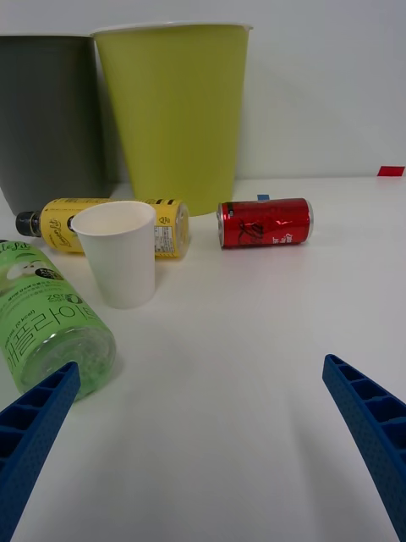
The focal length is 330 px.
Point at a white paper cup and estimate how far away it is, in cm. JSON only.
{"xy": [118, 252], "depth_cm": 26.7}
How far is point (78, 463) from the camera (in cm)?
19.0
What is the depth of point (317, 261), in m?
0.367
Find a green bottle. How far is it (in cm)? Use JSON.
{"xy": [38, 315], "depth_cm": 20.5}
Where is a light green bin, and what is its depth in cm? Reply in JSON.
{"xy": [177, 110], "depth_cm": 40.0}
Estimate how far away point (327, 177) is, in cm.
61.6
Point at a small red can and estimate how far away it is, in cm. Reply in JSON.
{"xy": [265, 223], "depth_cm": 37.2}
